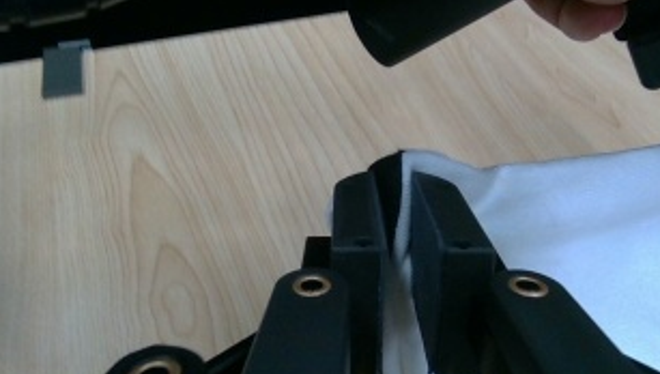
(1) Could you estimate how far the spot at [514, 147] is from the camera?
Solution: About 10.7 in
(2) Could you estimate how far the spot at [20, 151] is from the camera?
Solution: About 9.5 in
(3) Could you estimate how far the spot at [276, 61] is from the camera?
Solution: About 11.9 in
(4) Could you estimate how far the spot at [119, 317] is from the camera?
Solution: About 7.6 in
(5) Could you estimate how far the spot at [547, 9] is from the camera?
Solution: About 4.7 in
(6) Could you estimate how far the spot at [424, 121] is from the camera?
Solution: About 11.0 in
